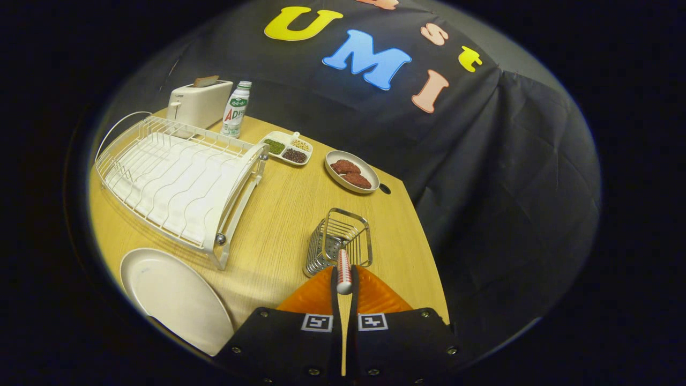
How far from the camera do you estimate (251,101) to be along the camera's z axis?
593 millimetres

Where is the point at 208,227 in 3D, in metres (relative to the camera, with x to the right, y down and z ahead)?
(-0.124, 0.028, 0.120)

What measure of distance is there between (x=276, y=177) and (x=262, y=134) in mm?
225

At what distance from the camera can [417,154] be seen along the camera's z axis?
2.977 ft

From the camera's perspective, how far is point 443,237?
889 millimetres

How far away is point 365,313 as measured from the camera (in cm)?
7.5

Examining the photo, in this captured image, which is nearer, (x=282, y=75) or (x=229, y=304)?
(x=229, y=304)

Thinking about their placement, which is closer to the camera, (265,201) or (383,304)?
(383,304)

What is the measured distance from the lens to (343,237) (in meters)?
0.298

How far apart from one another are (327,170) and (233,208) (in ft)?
0.986

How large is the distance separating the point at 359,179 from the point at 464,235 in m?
0.692

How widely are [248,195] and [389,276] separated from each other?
0.319 meters

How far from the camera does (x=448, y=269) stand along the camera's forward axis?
2.532 ft

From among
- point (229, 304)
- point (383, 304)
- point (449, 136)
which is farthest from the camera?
point (449, 136)

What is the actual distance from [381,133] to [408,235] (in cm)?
60.1

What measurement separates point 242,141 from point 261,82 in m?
0.561

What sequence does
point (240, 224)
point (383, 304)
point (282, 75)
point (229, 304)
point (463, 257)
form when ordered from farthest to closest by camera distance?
point (463, 257) → point (282, 75) → point (240, 224) → point (229, 304) → point (383, 304)

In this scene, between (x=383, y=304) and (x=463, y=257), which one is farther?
(x=463, y=257)

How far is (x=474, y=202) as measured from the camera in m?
0.760

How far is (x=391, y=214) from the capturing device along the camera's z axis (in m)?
0.503

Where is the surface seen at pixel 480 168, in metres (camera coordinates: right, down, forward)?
(0.728, -0.201, 0.741)

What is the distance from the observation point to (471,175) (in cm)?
78.2

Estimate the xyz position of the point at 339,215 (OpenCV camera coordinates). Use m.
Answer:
(-0.016, 0.039, 0.378)
